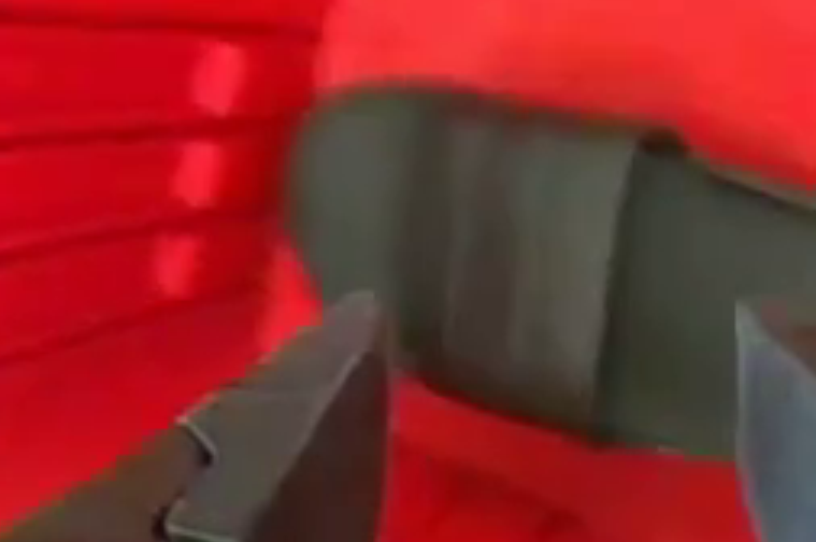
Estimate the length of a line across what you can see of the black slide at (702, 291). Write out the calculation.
Real span ≈ 8.9 cm
Endpoints: (664, 446), (733, 171)
Span in the image = √((733 − 664)² + (446 − 171)²) = 284 px
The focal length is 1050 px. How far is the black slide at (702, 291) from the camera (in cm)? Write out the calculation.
Depth = focal length × real span ÷ span in the image = 1050 × 8.9 ÷ 284 = 32.9 cm
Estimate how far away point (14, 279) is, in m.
0.272
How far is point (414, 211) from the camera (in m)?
0.340
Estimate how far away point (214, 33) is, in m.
0.314
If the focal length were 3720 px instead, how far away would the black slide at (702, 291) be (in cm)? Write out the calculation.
Depth = focal length × real span ÷ span in the image = 3720 × 8.9 ÷ 284 = 116.6 cm
